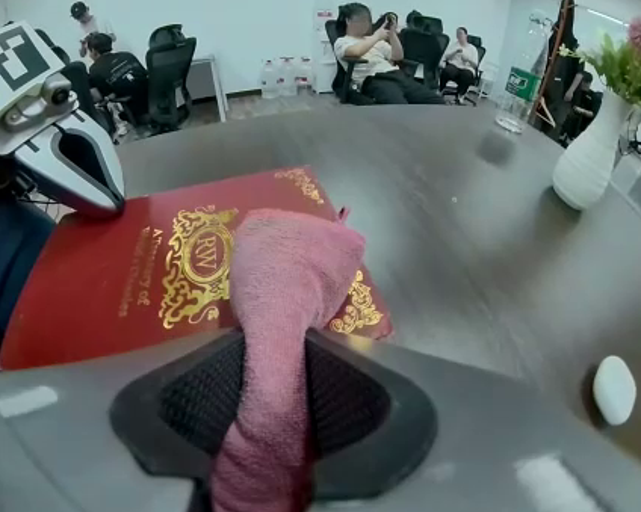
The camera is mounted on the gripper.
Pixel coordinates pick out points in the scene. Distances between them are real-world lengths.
the point at column 390, row 150 distance from the point at column 235, row 284:
342 mm.
the point at column 372, row 225 to the point at column 360, row 101 straight line:
1676 mm.
the point at column 360, row 101 camera range:
1479 mm.
range to the point at column 235, row 284:
112 mm.
the point at column 321, row 408–the point at column 201, row 416 distance:
49 mm.
